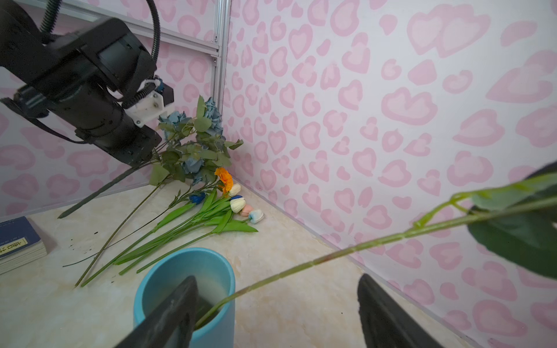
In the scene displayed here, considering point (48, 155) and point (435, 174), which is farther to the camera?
point (48, 155)

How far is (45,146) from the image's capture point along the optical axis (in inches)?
18.19

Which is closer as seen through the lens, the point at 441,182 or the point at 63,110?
the point at 63,110

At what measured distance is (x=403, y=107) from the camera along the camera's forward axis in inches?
16.31

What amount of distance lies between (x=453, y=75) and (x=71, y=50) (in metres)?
0.566

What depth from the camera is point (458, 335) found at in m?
0.400

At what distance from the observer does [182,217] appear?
0.514 m

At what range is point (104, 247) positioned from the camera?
39.0cm

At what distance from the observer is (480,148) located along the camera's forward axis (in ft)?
1.166

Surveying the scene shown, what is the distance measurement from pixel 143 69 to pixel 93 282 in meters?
0.344

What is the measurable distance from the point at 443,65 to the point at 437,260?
1.235 ft

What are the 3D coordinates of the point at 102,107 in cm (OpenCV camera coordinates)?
(-22.2, -8.1, 24.7)

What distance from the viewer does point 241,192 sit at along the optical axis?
0.666 meters

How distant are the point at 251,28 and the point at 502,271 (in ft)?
2.683

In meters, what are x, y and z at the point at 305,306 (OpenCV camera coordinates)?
(0.055, 0.242, 0.382)

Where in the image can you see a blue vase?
[183,271]

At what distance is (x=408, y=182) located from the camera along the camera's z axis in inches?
17.07

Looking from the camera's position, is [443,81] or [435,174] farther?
[435,174]
